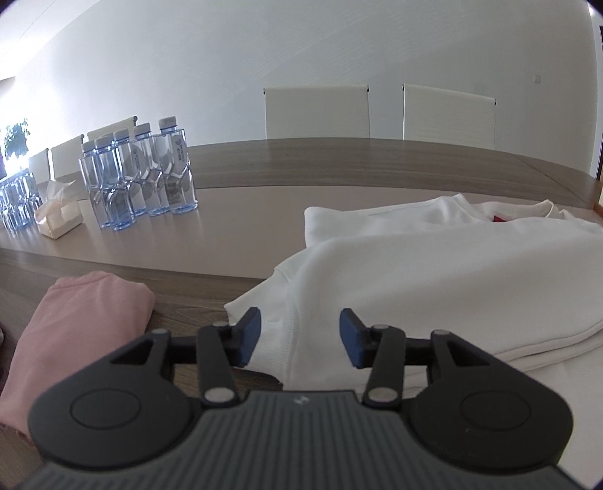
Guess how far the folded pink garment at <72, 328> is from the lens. 155 millimeters
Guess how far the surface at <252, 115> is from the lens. 2065 millimeters
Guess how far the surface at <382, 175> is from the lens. 530 millimeters
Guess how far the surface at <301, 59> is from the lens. 1783 millimeters
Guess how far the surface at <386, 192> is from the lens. 450 millimeters
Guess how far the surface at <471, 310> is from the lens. 173 millimeters
